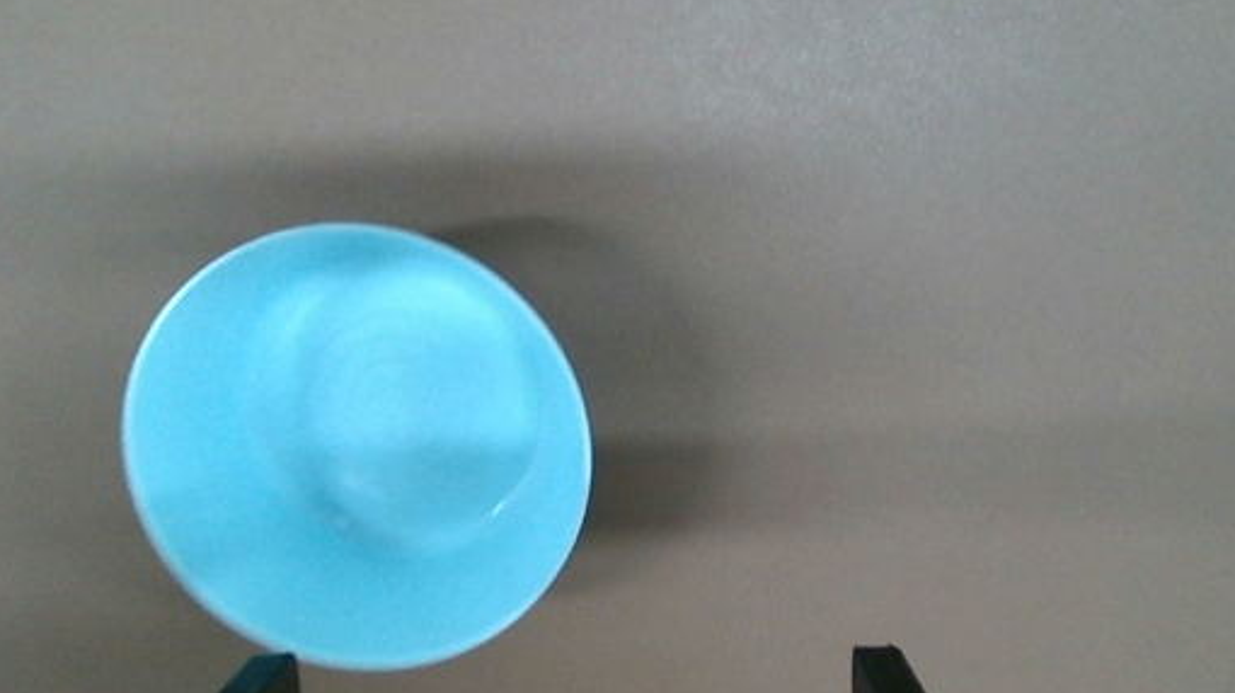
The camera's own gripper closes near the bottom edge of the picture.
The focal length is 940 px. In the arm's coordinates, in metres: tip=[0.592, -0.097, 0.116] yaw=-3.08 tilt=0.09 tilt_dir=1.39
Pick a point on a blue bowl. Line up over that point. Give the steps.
Blue bowl: pixel (357, 442)
Spot straight below the gripper: (610, 444)
Offset right in the image ~ -0.078 m
Offset up in the image ~ 0.002 m
Image right, in the arm's axes = (cos(yaw), sin(yaw)) = (cos(-3.08), sin(-3.08)) = (-0.998, -0.062)
Image up, in the arm's axes = (-sin(yaw), cos(yaw)) = (0.062, -0.998)
Move = offset right * image right + offset up * image up = -0.078 * (-0.998, -0.062) + 0.002 * (0.062, -0.998) = (0.078, 0.003) m
Target = tip + move = (0.592, -0.097) + (0.078, 0.003) = (0.670, -0.094) m
Length of the move = sqrt(0.078**2 + 0.003**2) = 0.078 m
Lined up to begin with (within 0.02 m)? 0.078 >= 0.02, so no
